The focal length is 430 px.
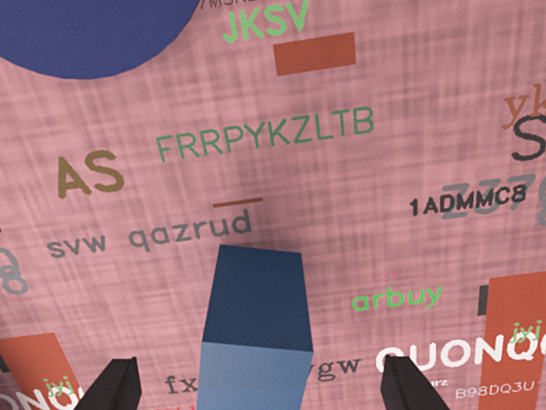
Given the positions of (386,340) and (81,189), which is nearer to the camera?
(81,189)

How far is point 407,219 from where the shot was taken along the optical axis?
0.566 feet

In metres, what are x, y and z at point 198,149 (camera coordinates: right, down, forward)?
(-0.027, -0.021, 0.158)

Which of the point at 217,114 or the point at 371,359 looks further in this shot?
the point at 371,359

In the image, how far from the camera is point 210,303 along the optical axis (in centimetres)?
14.4

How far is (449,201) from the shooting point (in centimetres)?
16.9

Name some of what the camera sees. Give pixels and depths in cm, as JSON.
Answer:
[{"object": "block", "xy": [255, 342], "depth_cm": 13.1}]

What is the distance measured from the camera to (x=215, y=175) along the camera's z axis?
6.42 inches

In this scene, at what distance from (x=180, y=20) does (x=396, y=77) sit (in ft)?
0.24

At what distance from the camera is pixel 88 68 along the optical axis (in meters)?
0.14

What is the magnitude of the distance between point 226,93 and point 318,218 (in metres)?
0.06

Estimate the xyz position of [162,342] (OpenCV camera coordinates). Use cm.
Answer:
(-5.1, 6.3, 20.1)

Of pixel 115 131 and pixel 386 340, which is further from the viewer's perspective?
pixel 386 340

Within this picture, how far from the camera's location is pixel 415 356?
0.677 feet

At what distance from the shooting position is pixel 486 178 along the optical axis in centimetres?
16.5

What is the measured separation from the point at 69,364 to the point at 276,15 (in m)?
0.18

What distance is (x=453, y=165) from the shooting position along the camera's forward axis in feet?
0.53

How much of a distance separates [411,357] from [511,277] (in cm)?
5.9
